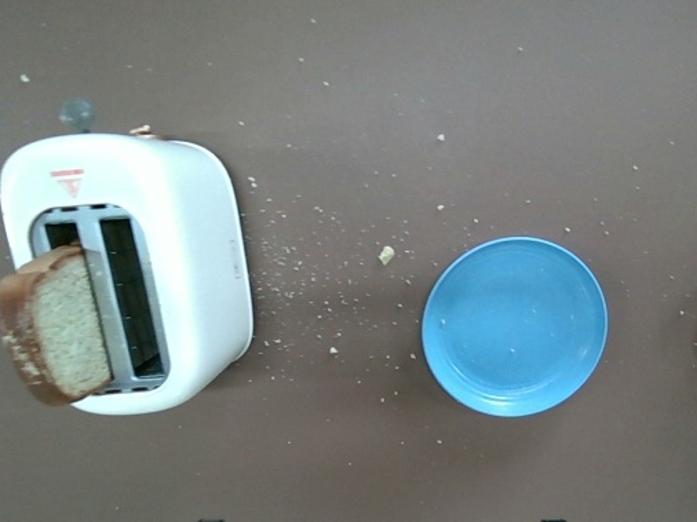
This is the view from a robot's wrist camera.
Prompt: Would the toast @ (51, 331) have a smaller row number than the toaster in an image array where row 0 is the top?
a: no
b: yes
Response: a: no

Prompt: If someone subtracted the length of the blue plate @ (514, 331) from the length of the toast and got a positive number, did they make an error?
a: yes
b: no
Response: a: yes

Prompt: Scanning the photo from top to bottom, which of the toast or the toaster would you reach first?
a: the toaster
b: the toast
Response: a: the toaster

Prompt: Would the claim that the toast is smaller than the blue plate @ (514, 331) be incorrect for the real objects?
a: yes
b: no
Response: b: no

